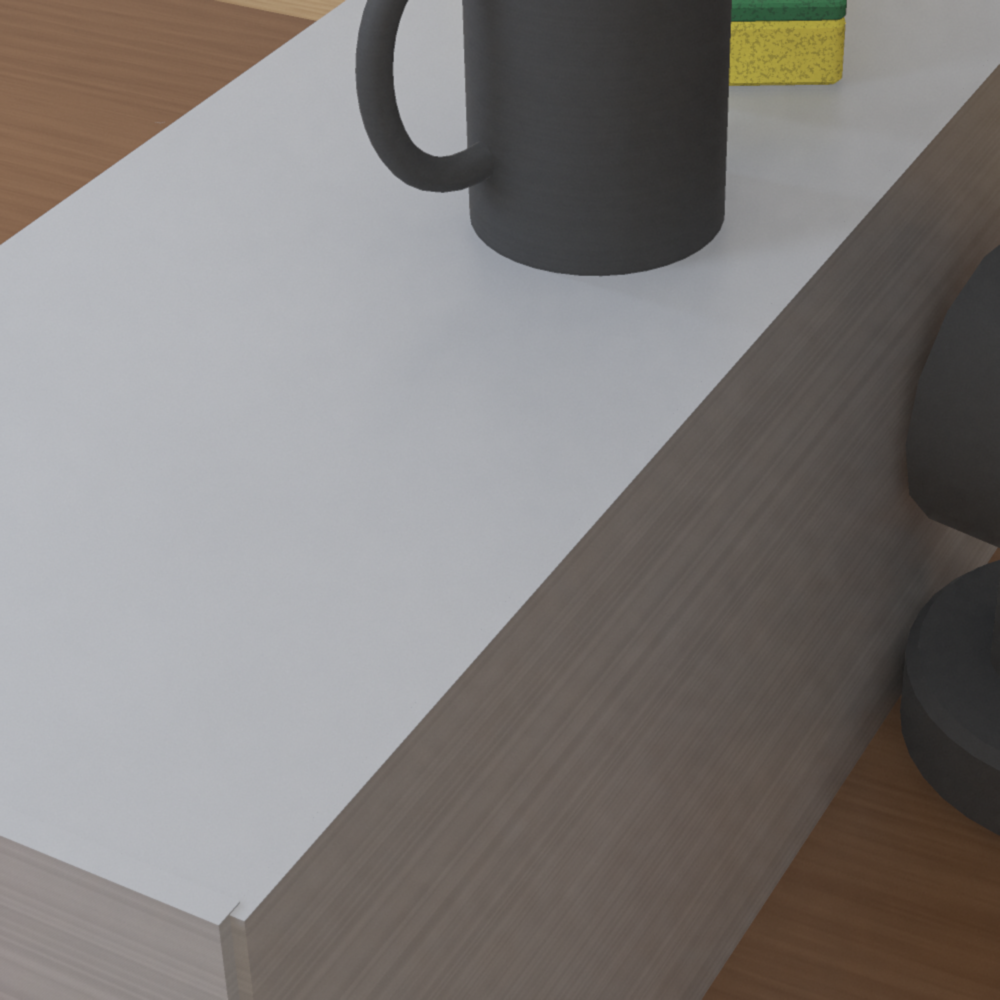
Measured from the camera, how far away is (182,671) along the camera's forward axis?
1.786 ft

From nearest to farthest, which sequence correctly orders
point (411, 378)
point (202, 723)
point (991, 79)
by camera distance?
point (202, 723) → point (411, 378) → point (991, 79)

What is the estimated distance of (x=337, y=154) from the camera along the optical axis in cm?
73.9

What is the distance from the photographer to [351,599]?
1.850 ft

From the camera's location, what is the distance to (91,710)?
21.04 inches

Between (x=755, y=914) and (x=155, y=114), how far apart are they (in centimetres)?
63.2

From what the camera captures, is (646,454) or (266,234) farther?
(266,234)

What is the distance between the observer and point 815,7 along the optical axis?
75.2 centimetres

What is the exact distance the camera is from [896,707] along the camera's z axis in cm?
88.0

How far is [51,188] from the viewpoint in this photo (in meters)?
1.207

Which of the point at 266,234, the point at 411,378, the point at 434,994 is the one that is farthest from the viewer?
the point at 266,234

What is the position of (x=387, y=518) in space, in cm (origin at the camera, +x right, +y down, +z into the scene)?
(-2.7, 0.4, 58.9)

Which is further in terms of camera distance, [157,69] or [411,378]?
[157,69]

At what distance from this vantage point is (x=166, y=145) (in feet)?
2.448

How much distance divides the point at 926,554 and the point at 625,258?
9.28 inches

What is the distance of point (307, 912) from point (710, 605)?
0.203m

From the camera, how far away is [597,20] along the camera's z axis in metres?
0.634

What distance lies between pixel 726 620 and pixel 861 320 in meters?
0.102

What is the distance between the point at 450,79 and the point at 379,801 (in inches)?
12.69

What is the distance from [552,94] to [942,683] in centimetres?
28.6

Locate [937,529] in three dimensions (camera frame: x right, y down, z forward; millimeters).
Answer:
(153, 10, 867)

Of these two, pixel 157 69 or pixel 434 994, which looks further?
pixel 157 69

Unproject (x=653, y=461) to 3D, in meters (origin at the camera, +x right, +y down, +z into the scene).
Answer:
(0.038, -0.009, 0.608)
